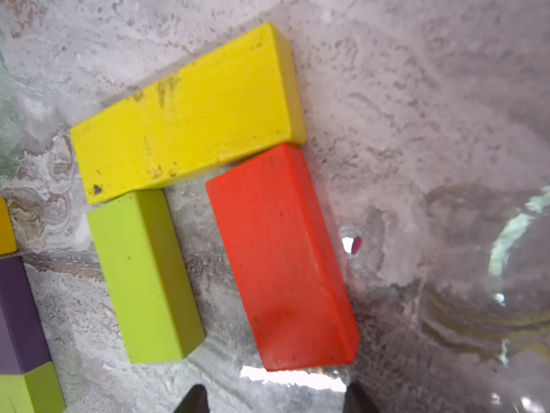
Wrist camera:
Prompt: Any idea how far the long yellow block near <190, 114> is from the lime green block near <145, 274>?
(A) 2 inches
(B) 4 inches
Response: (A) 2 inches

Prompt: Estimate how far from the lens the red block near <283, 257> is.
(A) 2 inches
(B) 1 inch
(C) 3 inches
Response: (C) 3 inches

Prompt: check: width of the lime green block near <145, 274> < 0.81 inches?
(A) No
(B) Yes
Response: (A) No

